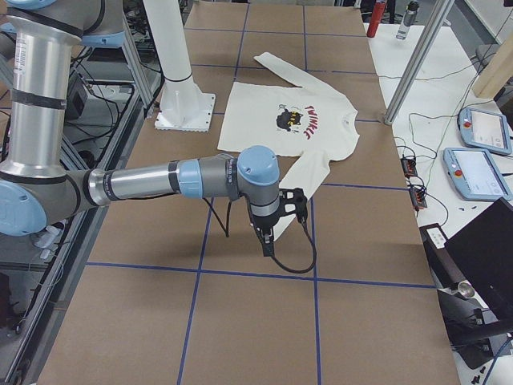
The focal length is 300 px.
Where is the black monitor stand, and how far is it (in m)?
(471, 275), 0.941 m
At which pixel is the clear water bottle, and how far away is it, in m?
(408, 19), 1.985 m
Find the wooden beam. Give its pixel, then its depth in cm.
(494, 76), 161.2 cm
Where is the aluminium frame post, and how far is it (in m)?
(439, 15), 1.018 m
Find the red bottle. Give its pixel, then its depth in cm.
(377, 15), 197.1 cm
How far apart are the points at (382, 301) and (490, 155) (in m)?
1.018
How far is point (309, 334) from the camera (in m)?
0.911
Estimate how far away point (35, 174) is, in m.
0.573
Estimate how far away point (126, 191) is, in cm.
71.2
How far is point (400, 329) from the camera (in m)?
0.917
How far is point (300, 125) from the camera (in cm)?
142.9
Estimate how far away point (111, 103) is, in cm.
260.5
